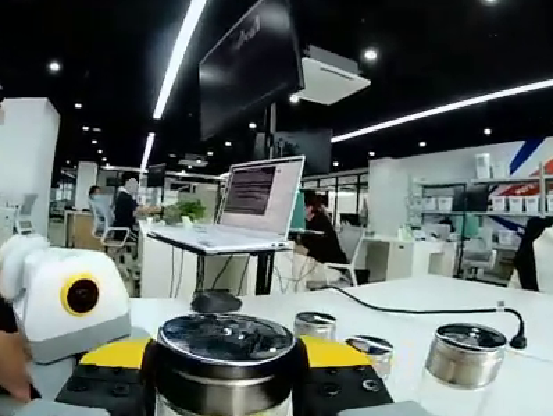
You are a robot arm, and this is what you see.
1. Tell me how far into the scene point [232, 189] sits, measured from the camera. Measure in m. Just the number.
0.99
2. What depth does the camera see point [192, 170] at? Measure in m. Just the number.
6.07
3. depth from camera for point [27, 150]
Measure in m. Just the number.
3.24
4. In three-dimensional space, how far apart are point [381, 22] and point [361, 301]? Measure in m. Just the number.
2.98
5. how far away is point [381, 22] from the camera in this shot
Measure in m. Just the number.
2.51
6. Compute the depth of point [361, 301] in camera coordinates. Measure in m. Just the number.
0.67
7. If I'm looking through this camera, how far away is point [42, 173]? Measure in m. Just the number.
3.75
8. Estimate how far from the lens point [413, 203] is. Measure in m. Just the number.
5.28
